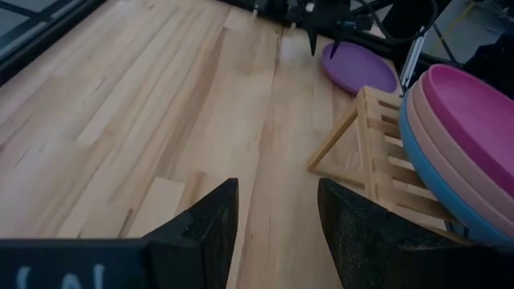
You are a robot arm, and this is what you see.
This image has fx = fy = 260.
Quick sanity check: is the blue plate @ <486, 234> closer than 10 cm to the end effector tips? Write 1 for yes and 0 for no. 0
